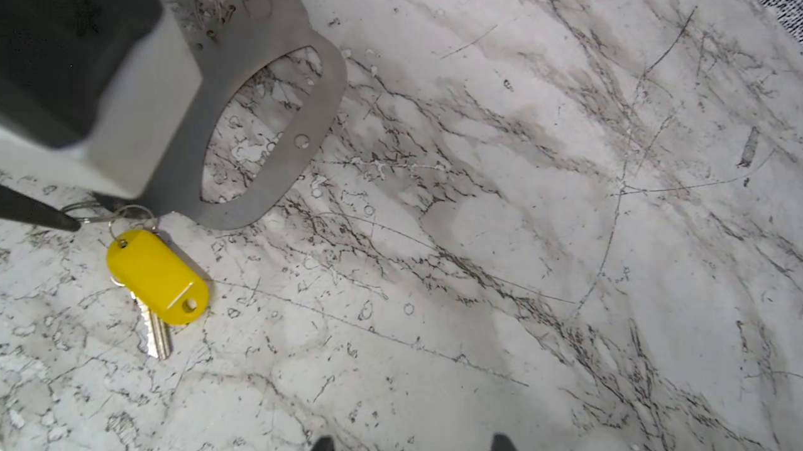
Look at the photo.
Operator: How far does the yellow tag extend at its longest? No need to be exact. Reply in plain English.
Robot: At full length, the yellow tag measures close to 5 centimetres.
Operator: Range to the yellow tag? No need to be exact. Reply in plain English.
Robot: The image puts the yellow tag at a depth of 19 centimetres.
